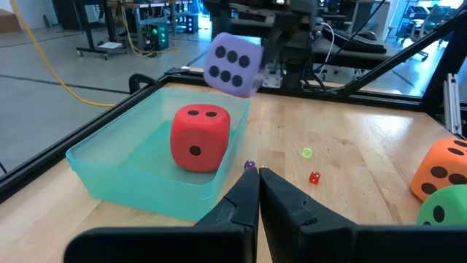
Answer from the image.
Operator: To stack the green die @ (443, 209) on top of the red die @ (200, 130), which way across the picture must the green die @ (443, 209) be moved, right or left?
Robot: Left.
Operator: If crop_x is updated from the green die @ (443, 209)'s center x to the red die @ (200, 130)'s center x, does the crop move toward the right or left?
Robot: Left.
